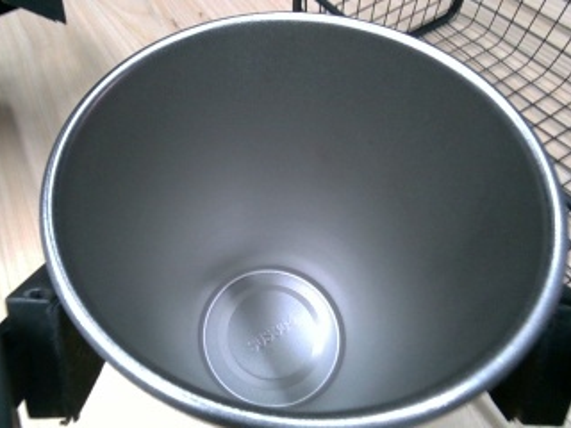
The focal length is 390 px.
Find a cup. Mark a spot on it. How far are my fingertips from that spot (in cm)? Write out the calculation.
Where the fingertips would meet: pixel (269, 236), depth ≈ 11.2 cm
Cup: pixel (307, 205), depth ≈ 11.2 cm
Ahead = object depth - fingertip depth = 11.2 - 11.2 = 0.0 cm
Right of the fingertips ≈ 1.1 cm
Down from the fingertips ≈ -0.9 cm
Total distance = √(ahead² + right² + down²) = √(0.0² + 1.1² + (-0.9)²) = 1.4 cm
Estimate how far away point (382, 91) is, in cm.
7.6
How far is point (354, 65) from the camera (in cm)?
7.5
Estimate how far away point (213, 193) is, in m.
0.102
